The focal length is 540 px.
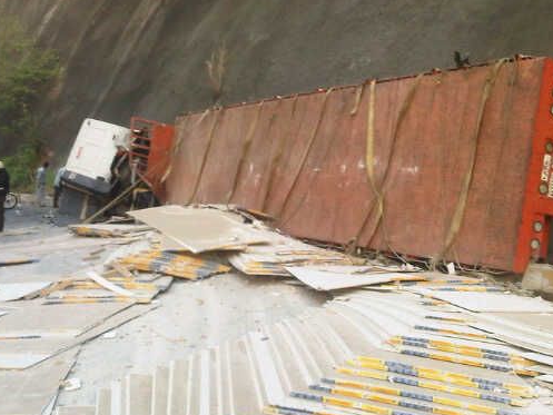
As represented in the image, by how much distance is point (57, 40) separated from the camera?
2586cm

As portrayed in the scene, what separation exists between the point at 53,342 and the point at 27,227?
329 inches

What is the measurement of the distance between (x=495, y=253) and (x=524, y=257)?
0.83ft

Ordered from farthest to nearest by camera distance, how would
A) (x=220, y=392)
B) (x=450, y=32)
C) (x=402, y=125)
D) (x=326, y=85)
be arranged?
1. (x=326, y=85)
2. (x=450, y=32)
3. (x=402, y=125)
4. (x=220, y=392)

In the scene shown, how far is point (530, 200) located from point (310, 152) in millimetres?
3172

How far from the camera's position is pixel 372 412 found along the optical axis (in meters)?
2.40

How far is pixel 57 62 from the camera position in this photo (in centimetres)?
2456

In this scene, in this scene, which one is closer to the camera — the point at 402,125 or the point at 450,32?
the point at 402,125

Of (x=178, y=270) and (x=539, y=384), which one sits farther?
(x=178, y=270)

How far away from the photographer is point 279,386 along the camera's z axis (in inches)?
103

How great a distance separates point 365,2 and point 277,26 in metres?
3.11

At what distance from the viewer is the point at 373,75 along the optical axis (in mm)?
10473

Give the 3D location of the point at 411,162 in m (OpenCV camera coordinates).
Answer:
(1.47, -0.49, 5.98)

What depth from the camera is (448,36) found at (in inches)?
361

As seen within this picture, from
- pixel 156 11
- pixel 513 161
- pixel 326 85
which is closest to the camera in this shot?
pixel 513 161

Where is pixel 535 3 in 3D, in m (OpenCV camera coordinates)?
(3.71, -2.92, 7.83)

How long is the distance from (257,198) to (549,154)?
4396mm

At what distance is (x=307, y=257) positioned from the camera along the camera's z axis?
218 inches

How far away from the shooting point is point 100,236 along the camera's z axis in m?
7.73

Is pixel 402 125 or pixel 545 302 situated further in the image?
pixel 402 125

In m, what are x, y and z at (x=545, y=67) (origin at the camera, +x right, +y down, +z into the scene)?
(2.41, -1.26, 4.93)

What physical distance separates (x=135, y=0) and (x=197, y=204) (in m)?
16.5

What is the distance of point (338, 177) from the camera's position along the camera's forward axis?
6.92 metres
